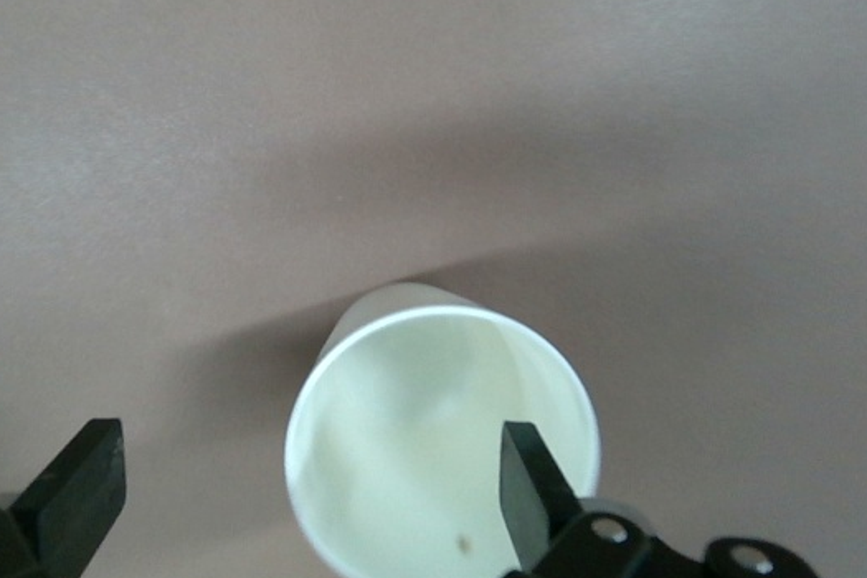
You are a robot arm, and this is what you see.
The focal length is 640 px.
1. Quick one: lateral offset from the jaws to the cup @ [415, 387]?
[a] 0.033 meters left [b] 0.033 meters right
b
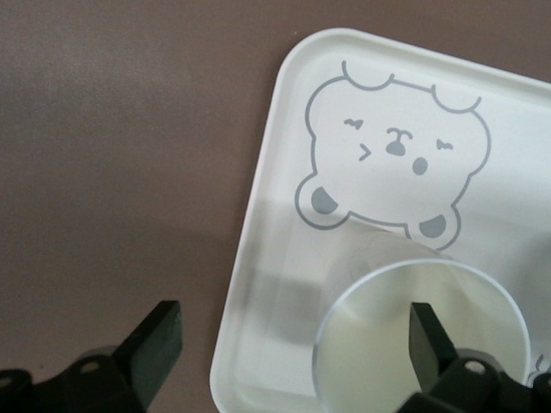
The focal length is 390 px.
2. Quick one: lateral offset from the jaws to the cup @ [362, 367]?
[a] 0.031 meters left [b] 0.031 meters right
b
